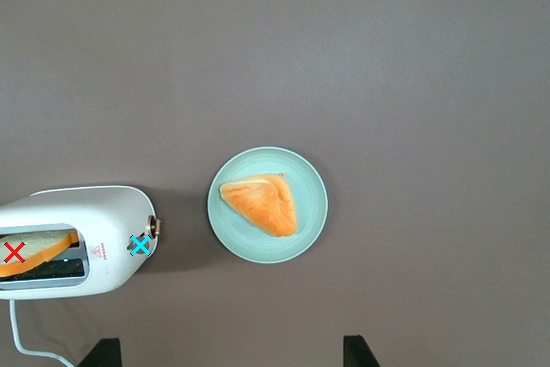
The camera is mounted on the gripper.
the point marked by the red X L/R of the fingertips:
left
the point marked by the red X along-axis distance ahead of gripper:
30.5 cm
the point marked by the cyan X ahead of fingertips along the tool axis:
35.8 cm
